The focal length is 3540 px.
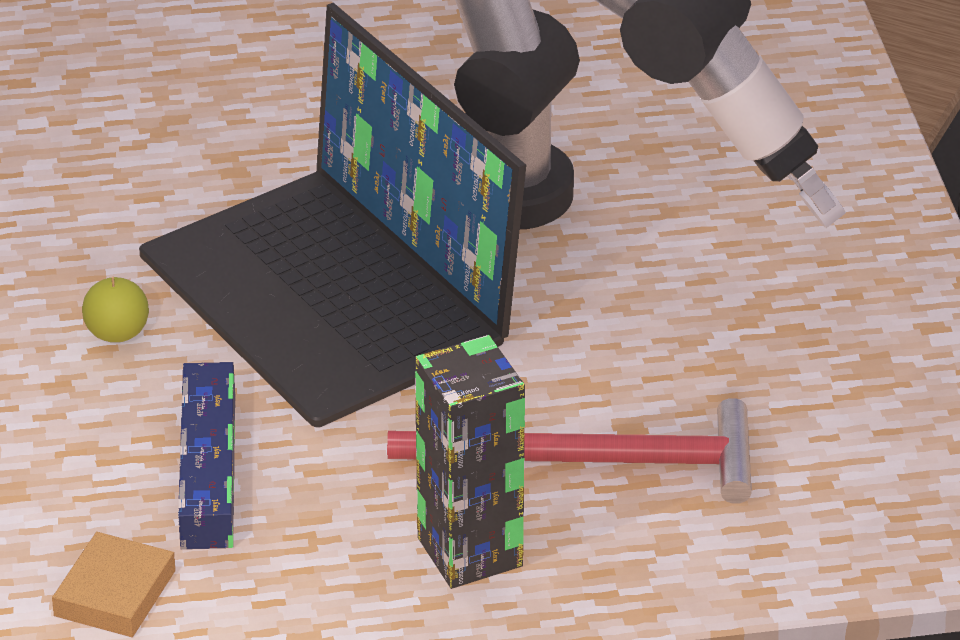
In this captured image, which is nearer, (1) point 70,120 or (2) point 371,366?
(2) point 371,366

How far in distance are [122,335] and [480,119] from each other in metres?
0.395

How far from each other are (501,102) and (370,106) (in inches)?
4.86

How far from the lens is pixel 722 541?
304.4 centimetres

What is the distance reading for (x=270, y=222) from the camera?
3369 mm

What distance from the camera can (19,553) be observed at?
303.2 centimetres

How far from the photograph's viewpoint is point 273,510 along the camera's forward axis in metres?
3.074

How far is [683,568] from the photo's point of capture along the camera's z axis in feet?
9.903

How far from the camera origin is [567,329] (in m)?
3.265

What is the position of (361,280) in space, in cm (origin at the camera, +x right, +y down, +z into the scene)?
(-11.0, -3.7, 330.0)

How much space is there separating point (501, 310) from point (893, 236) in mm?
409

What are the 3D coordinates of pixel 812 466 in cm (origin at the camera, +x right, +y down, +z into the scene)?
(29.3, 12.9, 311.9)

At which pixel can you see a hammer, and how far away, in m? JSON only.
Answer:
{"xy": [639, 449], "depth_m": 3.105}

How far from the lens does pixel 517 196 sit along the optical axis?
3.147m

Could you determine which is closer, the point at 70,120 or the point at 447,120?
the point at 447,120

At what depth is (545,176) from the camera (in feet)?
11.099

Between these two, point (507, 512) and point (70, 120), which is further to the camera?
point (70, 120)

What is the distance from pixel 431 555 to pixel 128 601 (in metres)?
0.264
